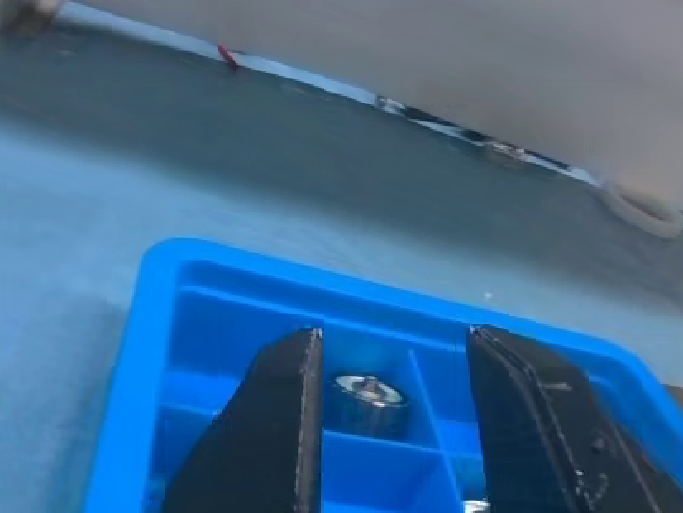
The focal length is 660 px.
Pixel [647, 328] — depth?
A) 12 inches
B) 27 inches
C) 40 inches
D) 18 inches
D
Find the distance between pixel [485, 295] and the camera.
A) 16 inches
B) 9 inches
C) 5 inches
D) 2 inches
A
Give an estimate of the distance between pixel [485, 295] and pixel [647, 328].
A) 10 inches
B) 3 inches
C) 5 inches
C
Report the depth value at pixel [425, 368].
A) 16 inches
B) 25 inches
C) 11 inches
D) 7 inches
C
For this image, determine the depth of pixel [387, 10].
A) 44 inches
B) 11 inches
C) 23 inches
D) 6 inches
C
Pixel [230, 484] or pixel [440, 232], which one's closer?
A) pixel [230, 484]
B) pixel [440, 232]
A
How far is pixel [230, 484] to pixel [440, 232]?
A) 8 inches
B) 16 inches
B
